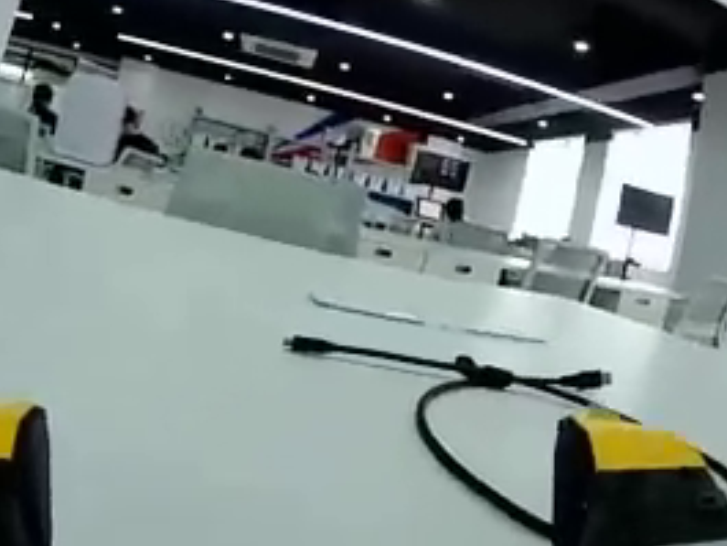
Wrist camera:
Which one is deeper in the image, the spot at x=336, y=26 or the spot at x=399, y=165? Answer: spot at x=399, y=165
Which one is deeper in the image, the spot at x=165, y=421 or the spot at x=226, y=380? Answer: spot at x=226, y=380
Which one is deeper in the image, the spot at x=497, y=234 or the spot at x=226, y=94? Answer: spot at x=226, y=94
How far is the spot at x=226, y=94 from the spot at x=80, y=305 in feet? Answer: 16.8
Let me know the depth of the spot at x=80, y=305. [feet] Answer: 1.2
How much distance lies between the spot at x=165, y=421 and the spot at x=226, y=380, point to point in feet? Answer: 0.3
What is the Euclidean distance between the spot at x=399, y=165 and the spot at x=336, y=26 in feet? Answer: 4.8
